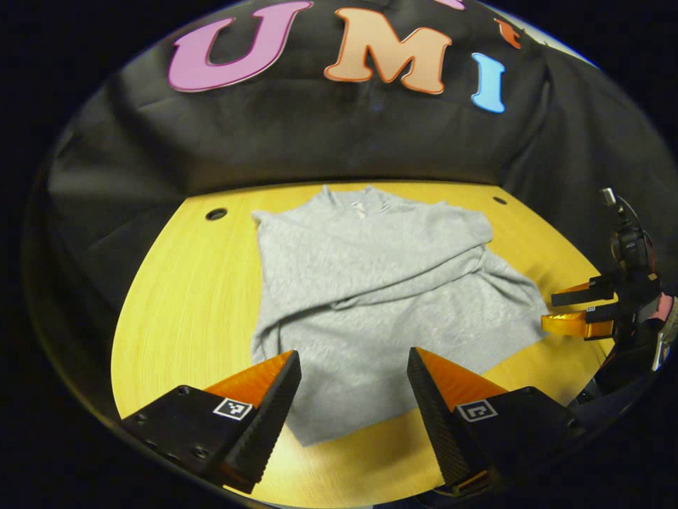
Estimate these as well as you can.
camera to pixel x=278, y=297 distance pls
Report lengths in cm.
Answer: 24.7 cm
Tell me the distance from the viewpoint to pixel x=352, y=365. Report lengths in cm.
Answer: 20.2 cm
Between pixel x=448, y=198 and pixel x=219, y=348, what's closest to the camera?
Answer: pixel x=219, y=348
Depth of pixel x=528, y=247 from the viewer? Report lengths in cm.
Answer: 38.1 cm
How far does the camera sit from pixel x=397, y=375? Report lengths in cm.
Answer: 19.0 cm
Tell me the distance from the viewpoint to pixel x=419, y=273. Report lengths in cm.
Answer: 27.3 cm
